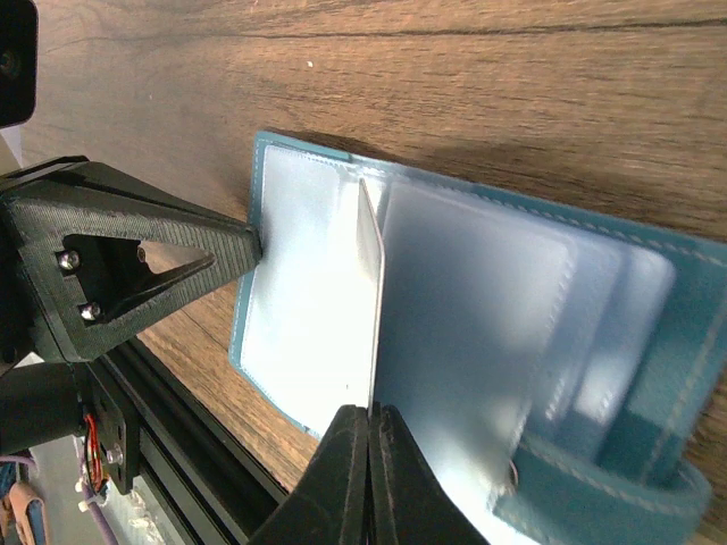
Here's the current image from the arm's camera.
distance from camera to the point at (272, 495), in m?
0.217 m
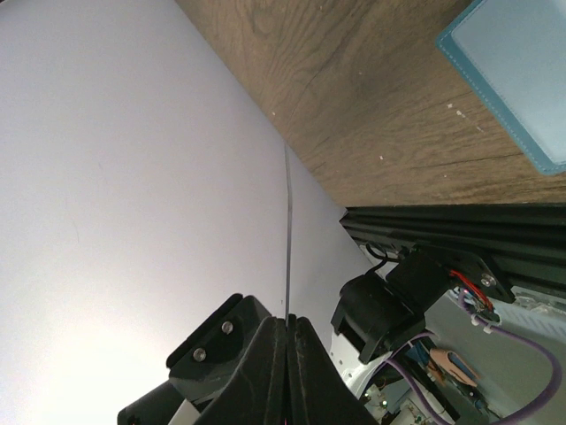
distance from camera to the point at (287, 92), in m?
0.476 m
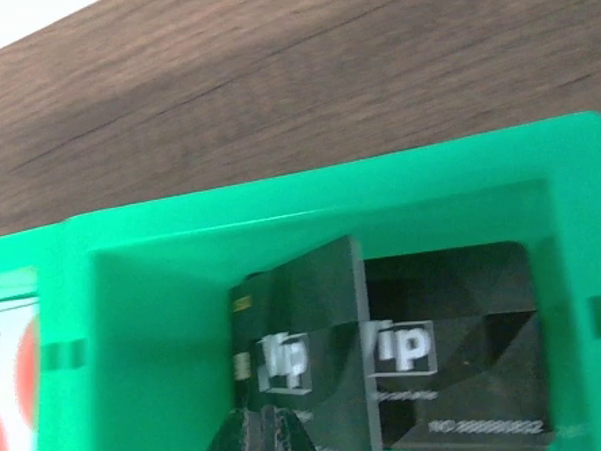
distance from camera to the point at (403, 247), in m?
0.148 m
